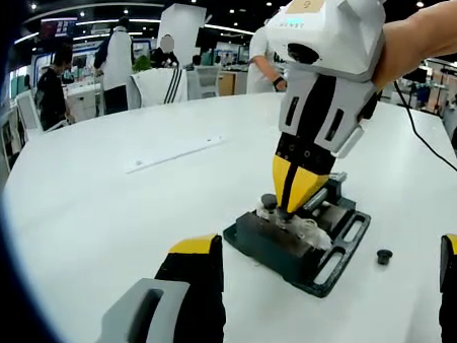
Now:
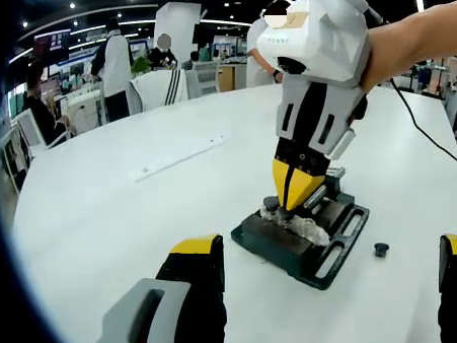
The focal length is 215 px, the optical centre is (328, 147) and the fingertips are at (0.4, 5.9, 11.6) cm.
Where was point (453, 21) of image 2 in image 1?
out of view
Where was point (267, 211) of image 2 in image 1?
[264, 209]
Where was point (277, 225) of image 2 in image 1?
[274, 225]
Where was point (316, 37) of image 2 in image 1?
[334, 22]
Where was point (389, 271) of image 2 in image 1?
[391, 278]
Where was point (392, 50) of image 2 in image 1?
[404, 46]
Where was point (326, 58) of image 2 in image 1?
[343, 46]
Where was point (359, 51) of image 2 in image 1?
[374, 42]
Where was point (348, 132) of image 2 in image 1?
[357, 129]
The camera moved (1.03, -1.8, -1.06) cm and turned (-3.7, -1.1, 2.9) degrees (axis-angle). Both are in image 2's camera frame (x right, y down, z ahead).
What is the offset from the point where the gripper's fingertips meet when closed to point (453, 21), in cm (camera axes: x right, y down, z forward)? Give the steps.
Match in image 1: out of view, so can't triangulate
Depth by eye: about 16.4 cm
Right of the camera: about 12.8 cm
Down from the camera: about -12.8 cm
Offset = (right, down, depth) - fingertips = (12.8, -12.8, 16.4) - (0.4, 5.9, 11.6) = (12.4, -18.7, 4.8) cm
Between the fingers? no
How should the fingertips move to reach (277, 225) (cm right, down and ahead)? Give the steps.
Match in image 1: (274, 225)
Lens distortion: too large to triangulate
Depth by eye: about 22.3 cm
Right of the camera: about -5.7 cm
Down from the camera: about 8.7 cm
Offset = (right, down, depth) - fingertips = (-5.7, 8.7, 22.3) - (0.4, 5.9, 11.6) = (-6.1, 2.8, 10.7) cm
Between the fingers? no
